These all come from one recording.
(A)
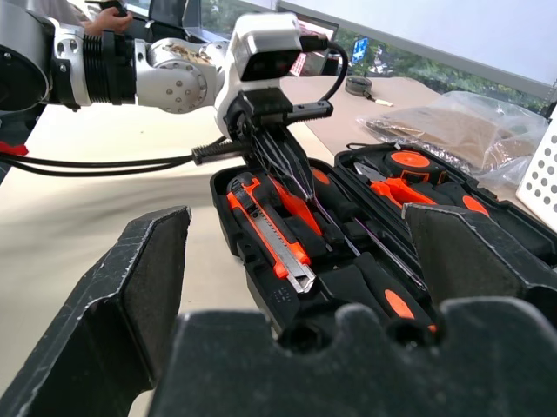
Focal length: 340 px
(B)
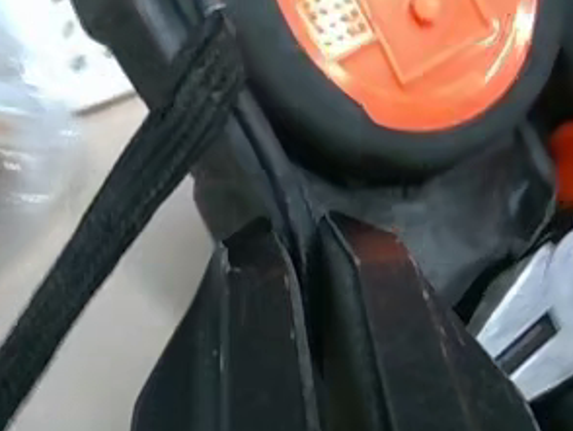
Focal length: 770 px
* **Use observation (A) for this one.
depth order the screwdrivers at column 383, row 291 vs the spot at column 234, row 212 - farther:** spot at column 234, row 212
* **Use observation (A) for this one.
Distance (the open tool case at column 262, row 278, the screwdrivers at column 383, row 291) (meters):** 0.091
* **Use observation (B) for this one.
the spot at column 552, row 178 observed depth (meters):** 0.133
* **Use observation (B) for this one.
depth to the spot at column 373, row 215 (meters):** 0.112
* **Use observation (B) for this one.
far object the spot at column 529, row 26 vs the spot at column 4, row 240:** spot at column 4, row 240
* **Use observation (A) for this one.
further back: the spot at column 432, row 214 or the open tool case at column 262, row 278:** open tool case at column 262, row 278
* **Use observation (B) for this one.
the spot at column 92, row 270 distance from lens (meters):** 0.093
